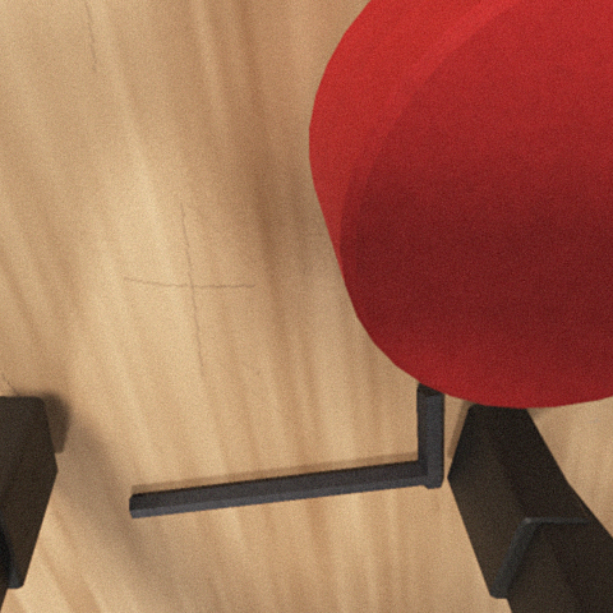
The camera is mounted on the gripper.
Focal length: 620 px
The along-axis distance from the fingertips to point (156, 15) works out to 0.6cm.
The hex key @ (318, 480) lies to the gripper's right.
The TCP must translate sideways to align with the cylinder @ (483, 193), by 1.9cm to the right.
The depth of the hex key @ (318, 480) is 12.0cm.
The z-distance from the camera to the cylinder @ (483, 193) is 5.8cm.
